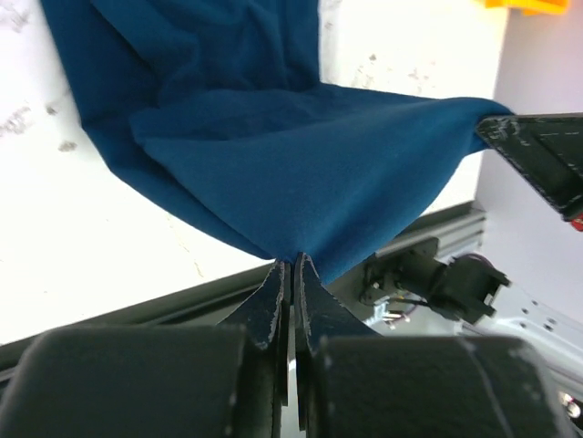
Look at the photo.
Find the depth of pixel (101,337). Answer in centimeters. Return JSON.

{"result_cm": 3.4}

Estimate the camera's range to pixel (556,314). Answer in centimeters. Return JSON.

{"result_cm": 44.9}

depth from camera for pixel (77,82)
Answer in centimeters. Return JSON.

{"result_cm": 23.9}

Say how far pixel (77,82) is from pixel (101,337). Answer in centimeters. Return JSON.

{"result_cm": 26.4}

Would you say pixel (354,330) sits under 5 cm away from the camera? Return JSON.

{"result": false}

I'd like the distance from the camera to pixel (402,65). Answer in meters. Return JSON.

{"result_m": 0.465}

